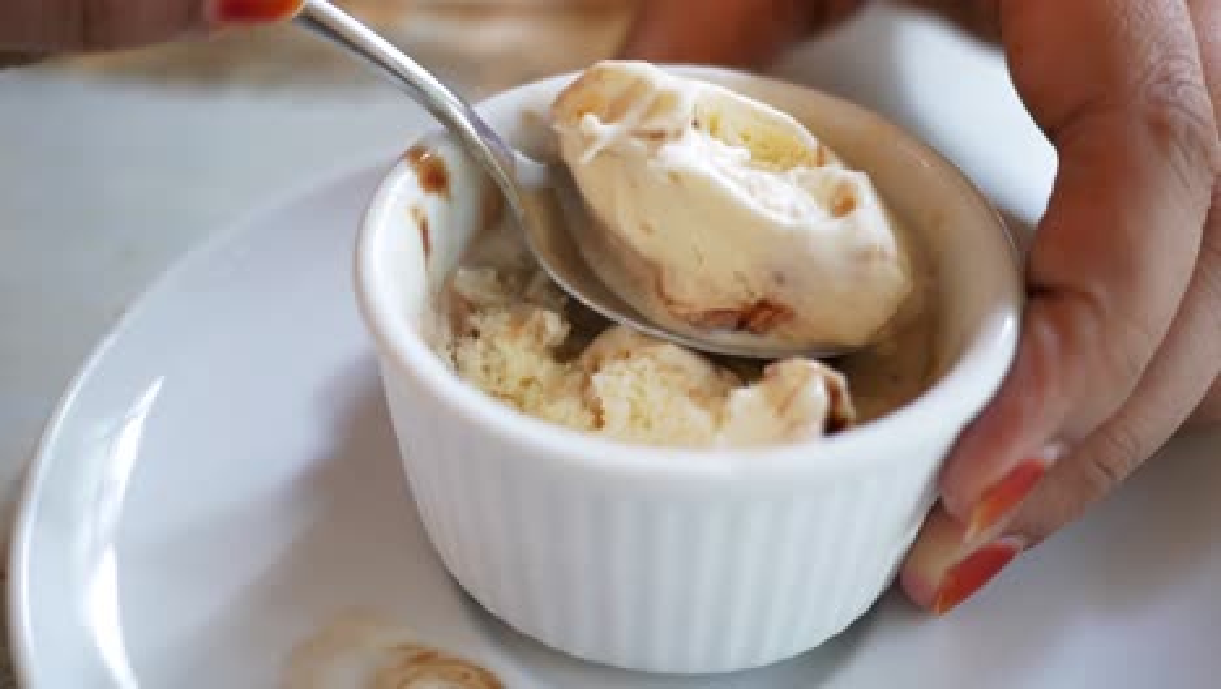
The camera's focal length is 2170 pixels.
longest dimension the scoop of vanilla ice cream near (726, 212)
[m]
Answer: 0.055
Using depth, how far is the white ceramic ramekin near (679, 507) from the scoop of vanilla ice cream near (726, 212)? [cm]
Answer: 4.4
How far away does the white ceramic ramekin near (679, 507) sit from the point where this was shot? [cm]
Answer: 26.9
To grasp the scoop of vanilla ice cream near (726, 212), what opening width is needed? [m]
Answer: 0.033
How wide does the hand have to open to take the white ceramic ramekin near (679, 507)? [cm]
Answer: 7.9
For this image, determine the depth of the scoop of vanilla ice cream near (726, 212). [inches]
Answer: 11.4
